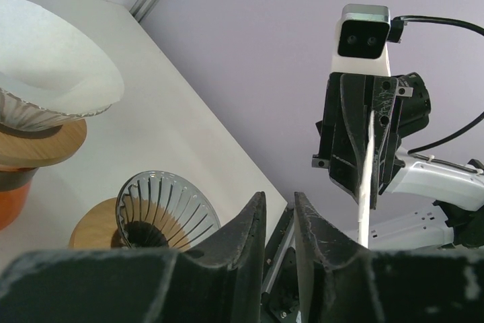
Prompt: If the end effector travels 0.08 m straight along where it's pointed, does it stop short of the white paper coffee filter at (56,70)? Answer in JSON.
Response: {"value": true}

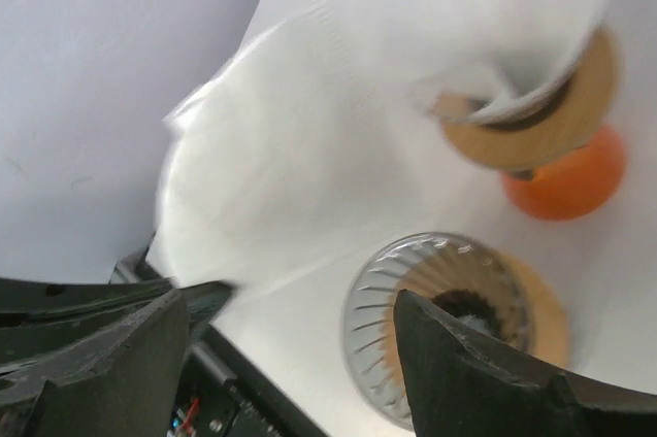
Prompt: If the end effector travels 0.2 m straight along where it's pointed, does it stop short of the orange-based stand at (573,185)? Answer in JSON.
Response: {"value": false}

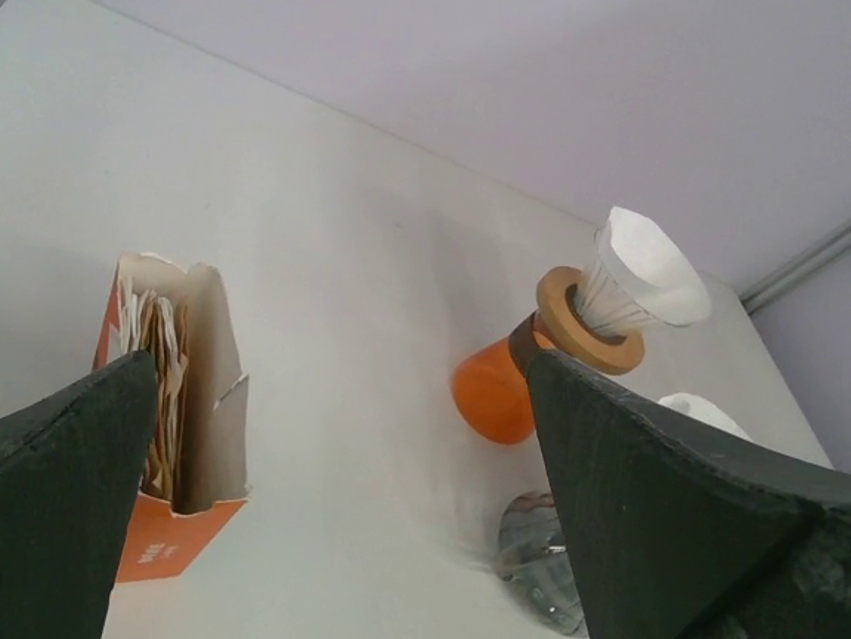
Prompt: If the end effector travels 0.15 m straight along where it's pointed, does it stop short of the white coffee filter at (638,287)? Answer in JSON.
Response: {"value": true}

